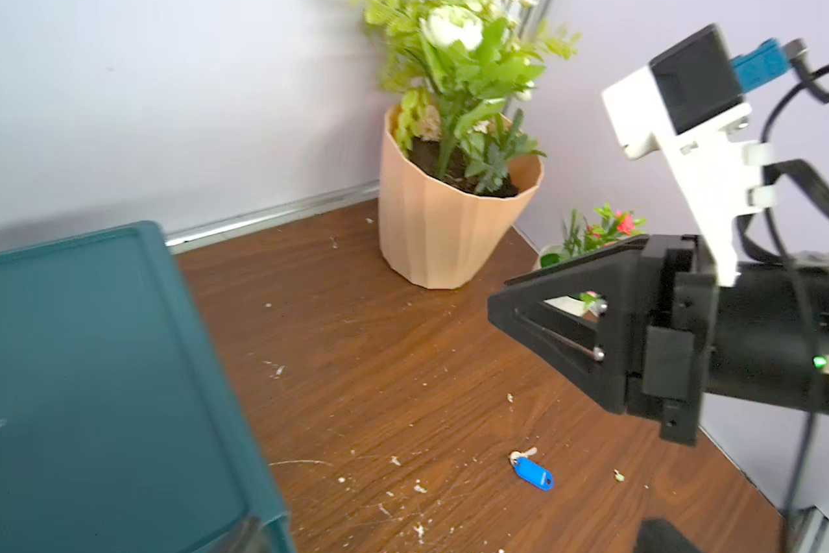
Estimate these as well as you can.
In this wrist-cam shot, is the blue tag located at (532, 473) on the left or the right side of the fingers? right
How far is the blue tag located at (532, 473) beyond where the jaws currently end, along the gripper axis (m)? around 0.286 m
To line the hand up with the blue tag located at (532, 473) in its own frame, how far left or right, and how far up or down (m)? 0.095 m to the right, then 0.319 m down
